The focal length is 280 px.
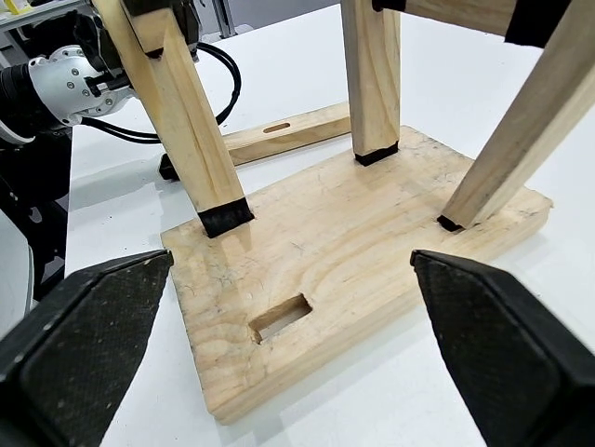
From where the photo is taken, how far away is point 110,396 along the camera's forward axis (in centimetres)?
7.2

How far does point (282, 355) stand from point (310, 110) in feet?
0.97

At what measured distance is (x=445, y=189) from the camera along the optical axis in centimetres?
20.8

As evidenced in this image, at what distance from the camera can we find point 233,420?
0.14 meters

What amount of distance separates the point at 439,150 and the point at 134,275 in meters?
0.25

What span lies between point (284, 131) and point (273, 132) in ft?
0.04

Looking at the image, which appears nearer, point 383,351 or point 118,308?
point 118,308

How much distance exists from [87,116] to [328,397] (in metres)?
0.35

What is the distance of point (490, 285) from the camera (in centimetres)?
6.5

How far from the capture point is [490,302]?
0.06 metres

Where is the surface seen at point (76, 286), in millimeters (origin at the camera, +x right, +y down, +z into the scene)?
(-48, 10, 62)

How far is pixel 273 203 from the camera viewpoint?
9.12 inches

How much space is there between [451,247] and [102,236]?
283 millimetres

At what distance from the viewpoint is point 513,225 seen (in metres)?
0.18

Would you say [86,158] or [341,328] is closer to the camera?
[341,328]

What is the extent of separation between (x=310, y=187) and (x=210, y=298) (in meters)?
0.12

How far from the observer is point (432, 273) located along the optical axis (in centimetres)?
8.8

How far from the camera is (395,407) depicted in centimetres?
13.9

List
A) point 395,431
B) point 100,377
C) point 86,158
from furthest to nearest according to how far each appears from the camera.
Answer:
point 86,158 → point 395,431 → point 100,377

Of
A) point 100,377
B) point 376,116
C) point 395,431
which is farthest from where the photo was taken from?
point 376,116

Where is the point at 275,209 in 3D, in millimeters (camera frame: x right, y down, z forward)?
(-15, -25, 225)

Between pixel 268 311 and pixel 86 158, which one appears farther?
pixel 86 158

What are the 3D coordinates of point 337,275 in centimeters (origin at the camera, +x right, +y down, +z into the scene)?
(2.7, 2.0, 17.0)
